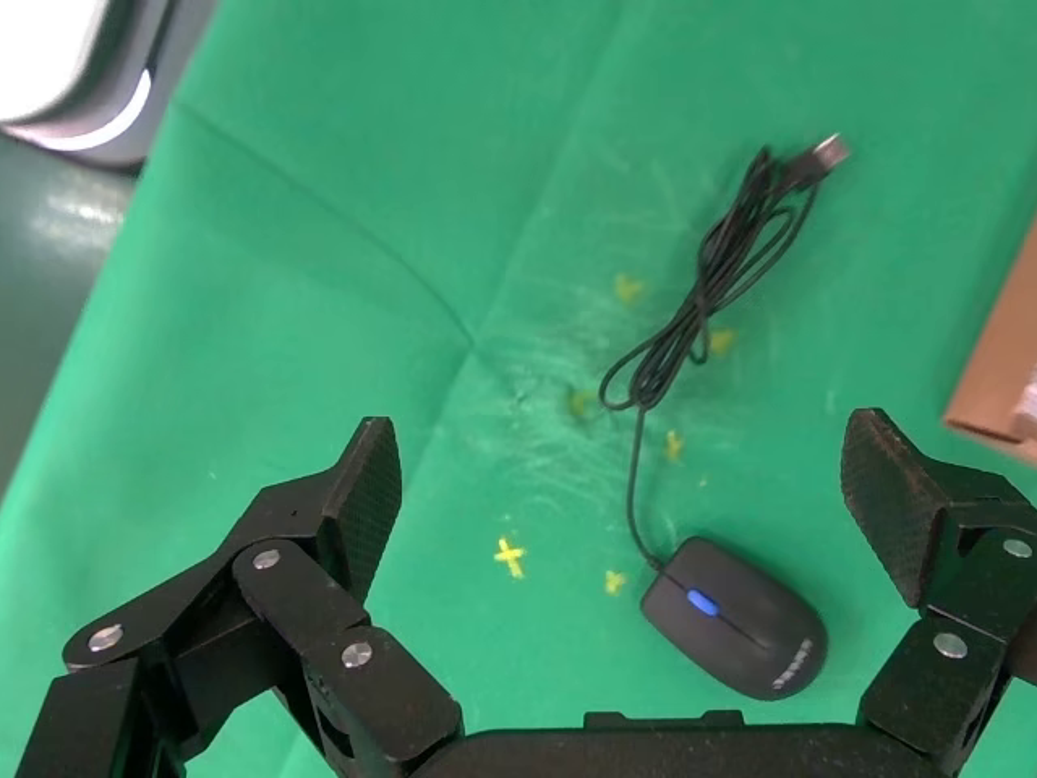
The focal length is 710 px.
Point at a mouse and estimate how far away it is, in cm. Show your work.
Pixel: (725, 611)
Edge pixels: (659, 569), (815, 677)
Span in pixels = √((815 − 659)² + (677 − 569)²) = 190 px
True span ≈ 9.7 cm
Depth = focal length × true span ÷ span in pixels = 710 × 9.7 ÷ 190 = 36.2 cm
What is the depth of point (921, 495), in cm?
11.8
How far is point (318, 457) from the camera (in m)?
0.319
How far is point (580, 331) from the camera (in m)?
0.331
